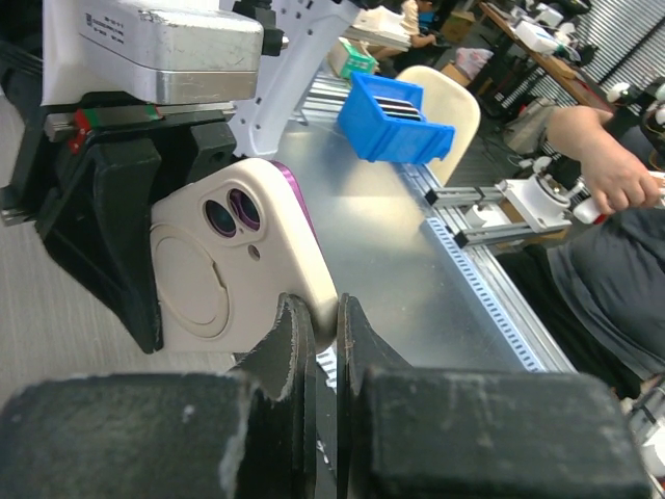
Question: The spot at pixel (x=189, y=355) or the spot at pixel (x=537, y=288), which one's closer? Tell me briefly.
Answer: the spot at pixel (x=189, y=355)

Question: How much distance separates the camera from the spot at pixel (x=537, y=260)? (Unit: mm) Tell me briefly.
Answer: Close to 1054 mm.

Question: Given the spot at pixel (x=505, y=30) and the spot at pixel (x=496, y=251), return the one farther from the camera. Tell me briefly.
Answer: The spot at pixel (x=505, y=30) lies farther out.

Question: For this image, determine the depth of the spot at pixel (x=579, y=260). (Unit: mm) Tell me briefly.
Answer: 986 mm or so.

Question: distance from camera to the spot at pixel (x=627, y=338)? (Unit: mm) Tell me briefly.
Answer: Looks like 903 mm.

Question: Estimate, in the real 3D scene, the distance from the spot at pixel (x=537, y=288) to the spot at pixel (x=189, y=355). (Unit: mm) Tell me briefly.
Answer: About 851 mm apart.

